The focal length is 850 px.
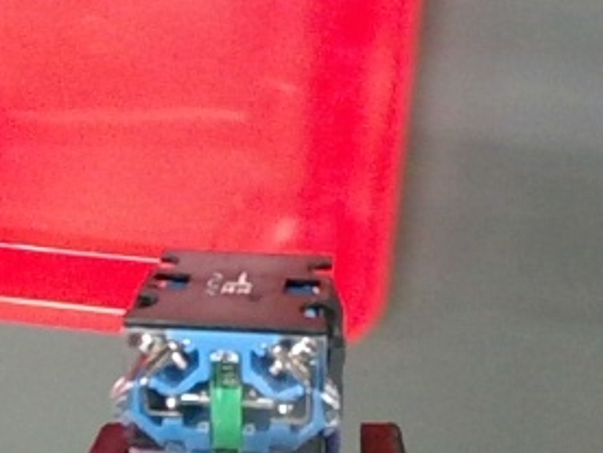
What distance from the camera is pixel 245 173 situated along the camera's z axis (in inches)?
15.30

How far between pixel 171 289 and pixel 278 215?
0.830ft

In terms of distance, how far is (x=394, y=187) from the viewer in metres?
0.379

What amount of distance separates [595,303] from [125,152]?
0.232m

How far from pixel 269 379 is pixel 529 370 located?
32.2 centimetres

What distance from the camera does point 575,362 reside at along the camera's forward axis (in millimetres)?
421

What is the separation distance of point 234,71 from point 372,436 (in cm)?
23.8

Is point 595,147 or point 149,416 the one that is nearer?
point 149,416

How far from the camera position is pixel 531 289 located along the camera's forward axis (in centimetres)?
40.3

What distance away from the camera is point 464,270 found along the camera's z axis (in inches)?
15.79

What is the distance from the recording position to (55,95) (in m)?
0.379

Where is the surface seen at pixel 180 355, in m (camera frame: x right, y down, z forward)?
(-0.019, 0.020, 0.132)

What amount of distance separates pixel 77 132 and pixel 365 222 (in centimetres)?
13.8

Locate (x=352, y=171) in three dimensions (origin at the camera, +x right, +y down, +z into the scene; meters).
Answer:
(0.022, -0.024, 0.366)

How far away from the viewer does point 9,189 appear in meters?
0.409

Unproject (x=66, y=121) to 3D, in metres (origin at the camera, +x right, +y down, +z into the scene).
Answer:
(-0.108, -0.048, 0.386)

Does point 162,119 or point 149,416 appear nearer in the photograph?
point 149,416

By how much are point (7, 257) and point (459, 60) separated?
240mm

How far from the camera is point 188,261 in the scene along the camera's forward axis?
15.7 cm

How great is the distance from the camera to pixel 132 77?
37.1 cm
